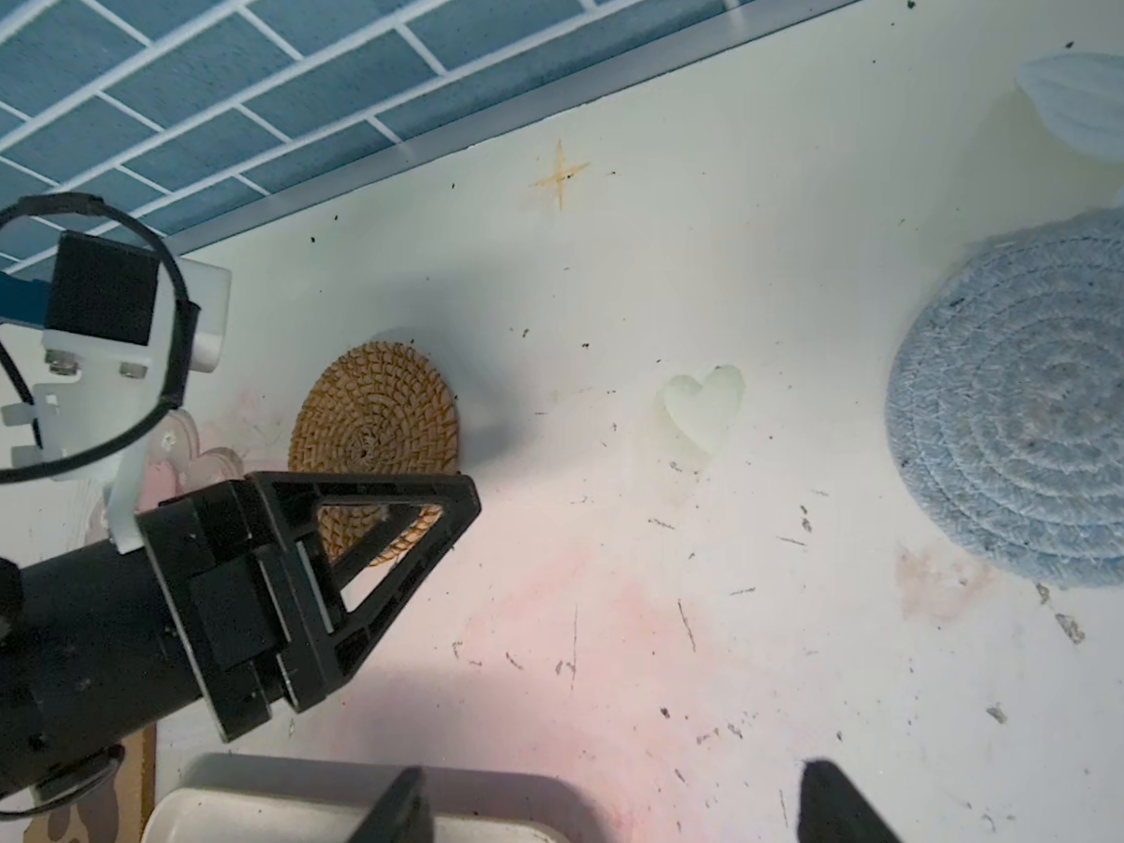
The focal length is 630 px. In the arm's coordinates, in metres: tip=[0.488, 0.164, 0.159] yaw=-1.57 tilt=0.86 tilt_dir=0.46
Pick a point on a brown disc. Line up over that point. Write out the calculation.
Brown disc: at (379, 414)
Spot straight below the gripper: (790, 701)
Offset right in the image ≈ -0.181 m
Offset up in the image ≈ 0.116 m
Image right, in the arm's axes = (cos(yaw), sin(yaw)) = (cos(-1.57), sin(-1.57)) = (0.001, -1.000)
Image up, in the arm's axes = (-sin(yaw), cos(yaw)) = (1.000, 0.001)
Move = offset right × image right + offset up × image up = -0.181 × (0.001, -1.000) + 0.116 × (1.000, 0.001) = (0.116, 0.181) m
New position = tip + move = (0.488, 0.164) + (0.116, 0.181) = (0.604, 0.345) m
Distance to move = √(0.116² + 0.181²) = 0.215 m
Lined up to begin with (within 0.02 m)? 0.215 ≥ 0.02, so no
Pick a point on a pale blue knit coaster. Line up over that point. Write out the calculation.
Pale blue knit coaster: at (1104, 405)
Spot straight below the gripper: (790, 701)
Offset right in the image ≈ 0.102 m
Offset up in the image ≈ 0.083 m
Image right, in the arm's axes = (cos(yaw), sin(yaw)) = (cos(-1.57), sin(-1.57)) = (0.001, -1.000)
Image up, in the arm's axes = (-sin(yaw), cos(yaw)) = (1.000, 0.001)
Move = offset right × image right + offset up × image up = 0.102 × (0.001, -1.000) + 0.083 × (1.000, 0.001) = (0.083, -0.102) m
New position = tip + move = (0.488, 0.164) + (0.083, -0.102) = (0.571, 0.062) m
Distance to move = √(0.083² + (-0.102)²) = 0.132 m
Lined up to begin with (within 0.02 m)? 0.132 ≥ 0.02, so no
